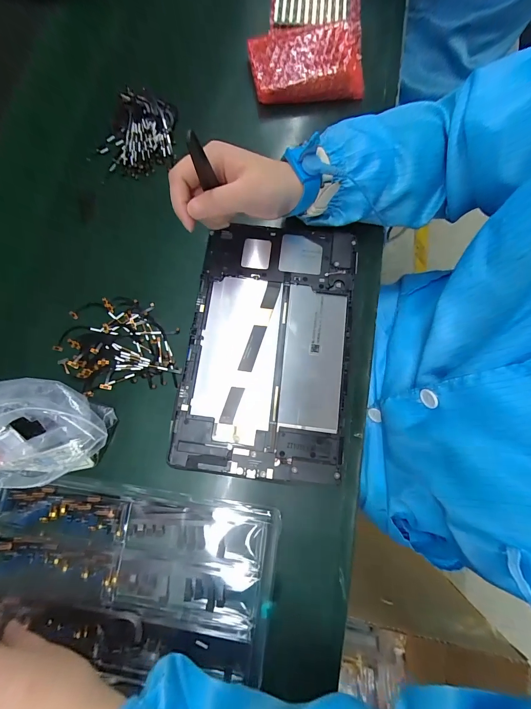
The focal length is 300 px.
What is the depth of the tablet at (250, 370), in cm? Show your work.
Edges: (262, 227), (262, 480)
True size ≈ 24.0 cm
Size in pixels = 480 − 227 = 253 px
Depth = focal length × true size / size in pixels = 300 × 24.0 / 253 = 28.5 cm
